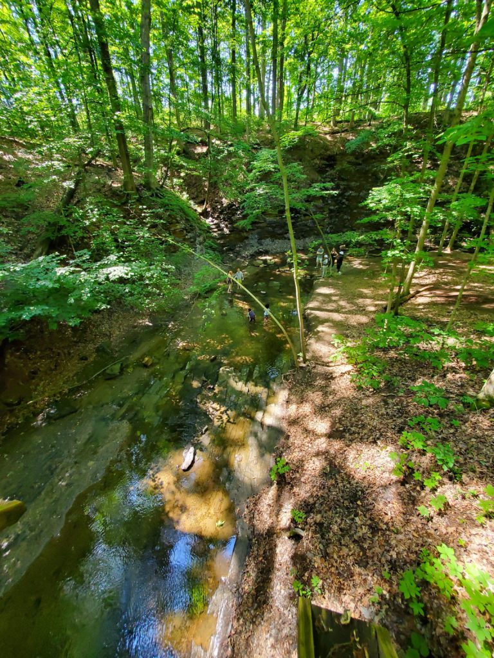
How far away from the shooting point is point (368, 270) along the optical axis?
13852mm

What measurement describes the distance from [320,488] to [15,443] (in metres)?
6.59

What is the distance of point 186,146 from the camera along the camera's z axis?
752 inches

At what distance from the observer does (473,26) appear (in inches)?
217

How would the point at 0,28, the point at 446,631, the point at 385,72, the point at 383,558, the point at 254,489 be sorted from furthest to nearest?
the point at 0,28, the point at 385,72, the point at 254,489, the point at 383,558, the point at 446,631

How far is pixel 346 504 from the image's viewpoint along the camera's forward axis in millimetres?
3854

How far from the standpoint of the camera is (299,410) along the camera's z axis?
6102 mm

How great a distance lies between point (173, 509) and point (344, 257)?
632 inches

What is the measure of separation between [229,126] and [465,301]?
658 inches

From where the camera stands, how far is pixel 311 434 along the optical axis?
531 centimetres

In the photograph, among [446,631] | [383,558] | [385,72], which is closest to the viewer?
[446,631]

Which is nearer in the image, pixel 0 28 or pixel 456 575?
pixel 456 575

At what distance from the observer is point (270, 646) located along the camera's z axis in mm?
2957

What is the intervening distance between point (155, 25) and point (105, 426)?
74.1 ft

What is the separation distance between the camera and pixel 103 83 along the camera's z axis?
29.9 ft

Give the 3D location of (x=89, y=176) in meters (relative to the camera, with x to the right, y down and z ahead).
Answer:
(-7.93, -7.70, 12.62)

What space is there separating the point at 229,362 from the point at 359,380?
4.07 m

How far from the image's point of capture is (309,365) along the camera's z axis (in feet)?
24.2

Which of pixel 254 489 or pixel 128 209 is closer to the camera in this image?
pixel 254 489

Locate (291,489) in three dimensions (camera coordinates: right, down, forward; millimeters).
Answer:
(802, 2892, 4492)

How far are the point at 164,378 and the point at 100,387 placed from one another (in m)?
1.75

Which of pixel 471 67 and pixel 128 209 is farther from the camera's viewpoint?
pixel 128 209

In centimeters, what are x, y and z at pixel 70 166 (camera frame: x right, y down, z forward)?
(-621, -573, 880)
